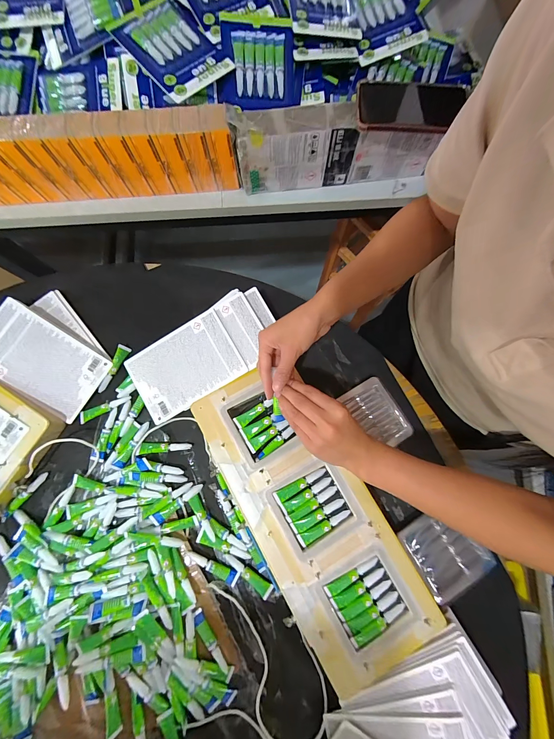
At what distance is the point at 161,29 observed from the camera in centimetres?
42.9

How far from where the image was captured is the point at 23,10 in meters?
0.46

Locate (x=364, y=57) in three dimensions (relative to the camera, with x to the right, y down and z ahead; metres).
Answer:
(0.148, -0.529, 0.486)

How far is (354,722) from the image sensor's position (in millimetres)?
362

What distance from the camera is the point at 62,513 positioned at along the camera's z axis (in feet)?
1.39

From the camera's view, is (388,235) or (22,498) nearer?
(388,235)

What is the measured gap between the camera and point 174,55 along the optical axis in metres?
0.43

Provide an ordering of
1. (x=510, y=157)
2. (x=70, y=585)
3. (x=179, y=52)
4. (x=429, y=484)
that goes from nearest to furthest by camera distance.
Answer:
(x=510, y=157)
(x=429, y=484)
(x=70, y=585)
(x=179, y=52)

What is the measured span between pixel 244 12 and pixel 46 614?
915 mm

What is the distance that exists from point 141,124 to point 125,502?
1.804ft

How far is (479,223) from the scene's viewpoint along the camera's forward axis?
0.23 m

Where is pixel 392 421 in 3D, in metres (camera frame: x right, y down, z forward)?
(0.179, 0.080, 0.443)

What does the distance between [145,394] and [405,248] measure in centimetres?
42.8

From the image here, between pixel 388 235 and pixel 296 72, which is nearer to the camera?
pixel 388 235

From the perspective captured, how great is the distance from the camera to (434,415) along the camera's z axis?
0.47 meters

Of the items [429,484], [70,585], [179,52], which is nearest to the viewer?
[429,484]

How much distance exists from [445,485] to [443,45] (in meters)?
0.78

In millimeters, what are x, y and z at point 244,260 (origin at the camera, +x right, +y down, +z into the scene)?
(-152, -508, 1339)

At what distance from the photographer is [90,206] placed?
518mm

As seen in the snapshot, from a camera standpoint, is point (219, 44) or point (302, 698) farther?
point (219, 44)

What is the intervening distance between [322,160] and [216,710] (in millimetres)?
817

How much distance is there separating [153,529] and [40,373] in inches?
11.74

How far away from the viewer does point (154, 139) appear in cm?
42.0
